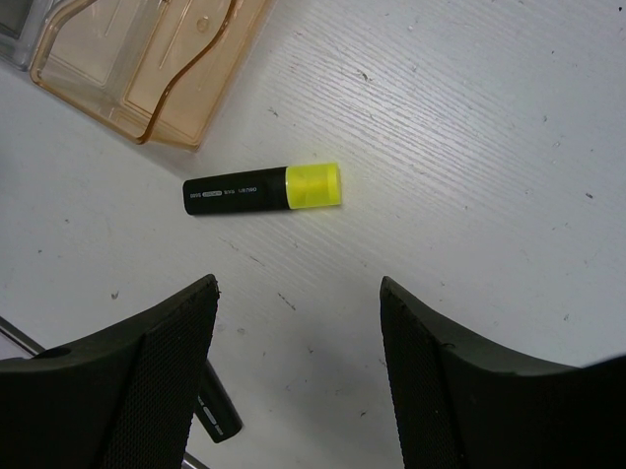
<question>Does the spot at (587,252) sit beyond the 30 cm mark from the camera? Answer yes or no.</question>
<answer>no</answer>
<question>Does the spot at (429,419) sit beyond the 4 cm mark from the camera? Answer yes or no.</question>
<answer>yes</answer>
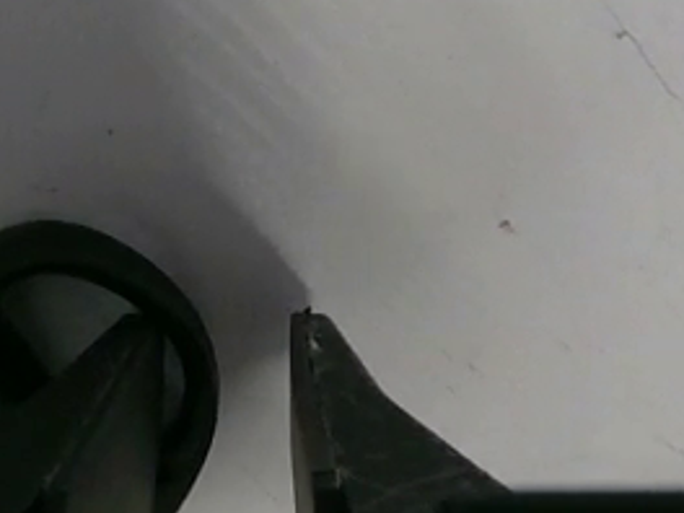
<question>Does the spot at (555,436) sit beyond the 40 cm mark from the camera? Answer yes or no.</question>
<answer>no</answer>
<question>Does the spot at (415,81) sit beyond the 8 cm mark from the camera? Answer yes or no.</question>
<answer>yes</answer>
